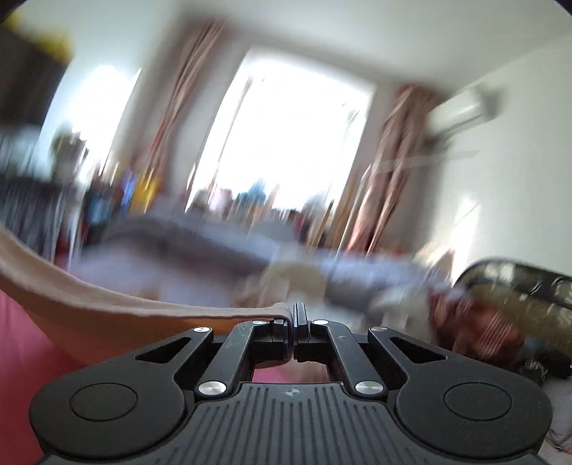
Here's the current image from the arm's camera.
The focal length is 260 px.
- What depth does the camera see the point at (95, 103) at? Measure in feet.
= 4.5
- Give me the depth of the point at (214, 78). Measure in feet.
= 7.4
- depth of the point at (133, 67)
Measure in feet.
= 5.1
